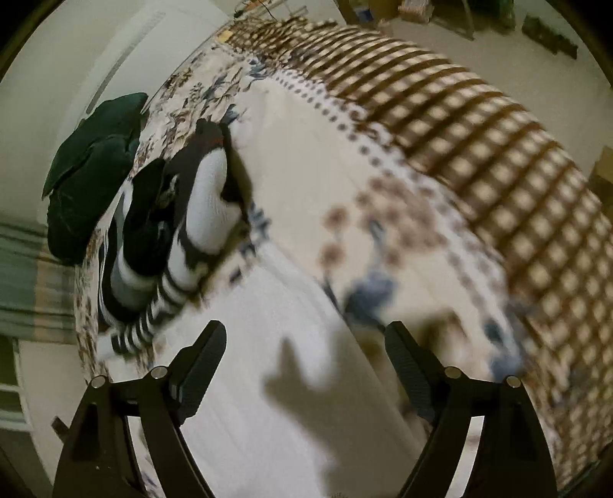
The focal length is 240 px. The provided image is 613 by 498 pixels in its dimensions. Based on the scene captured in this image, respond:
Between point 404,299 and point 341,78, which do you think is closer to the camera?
point 404,299

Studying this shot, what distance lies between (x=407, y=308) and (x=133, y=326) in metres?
0.453

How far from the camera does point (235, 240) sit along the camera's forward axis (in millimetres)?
287

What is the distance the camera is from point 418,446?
0.495 ft

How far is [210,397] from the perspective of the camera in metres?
0.273

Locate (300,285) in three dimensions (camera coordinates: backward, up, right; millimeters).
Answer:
(-233, -25, -4)

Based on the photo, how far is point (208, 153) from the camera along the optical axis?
22.3 cm

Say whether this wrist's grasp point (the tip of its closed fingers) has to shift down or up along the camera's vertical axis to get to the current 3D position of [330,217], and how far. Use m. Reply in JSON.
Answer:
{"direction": "up", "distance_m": 0.078}

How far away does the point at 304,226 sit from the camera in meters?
0.242

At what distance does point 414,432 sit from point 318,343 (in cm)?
13.2

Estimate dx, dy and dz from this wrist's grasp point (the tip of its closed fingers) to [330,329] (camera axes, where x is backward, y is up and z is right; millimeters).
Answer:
(-81, -27, 23)

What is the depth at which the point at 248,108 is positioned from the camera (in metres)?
0.334

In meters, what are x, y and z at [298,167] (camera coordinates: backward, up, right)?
(-0.258, 0.107, -0.007)

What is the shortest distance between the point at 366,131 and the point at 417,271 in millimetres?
156

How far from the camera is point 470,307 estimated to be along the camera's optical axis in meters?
0.155

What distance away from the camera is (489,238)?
0.503 ft

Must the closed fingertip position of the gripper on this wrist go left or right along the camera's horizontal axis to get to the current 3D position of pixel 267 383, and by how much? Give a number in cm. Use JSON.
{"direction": "left", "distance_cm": 4.2}

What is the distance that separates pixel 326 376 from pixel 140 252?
0.915 ft

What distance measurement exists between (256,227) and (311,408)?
21.1 cm

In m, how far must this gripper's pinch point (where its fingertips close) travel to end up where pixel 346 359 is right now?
0.095

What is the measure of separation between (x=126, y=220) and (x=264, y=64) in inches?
15.50

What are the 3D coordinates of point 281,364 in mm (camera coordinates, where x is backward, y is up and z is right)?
(-228, -108, -24)

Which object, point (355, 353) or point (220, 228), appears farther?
point (220, 228)

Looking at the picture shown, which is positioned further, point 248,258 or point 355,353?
point 248,258

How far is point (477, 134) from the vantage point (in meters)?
0.161
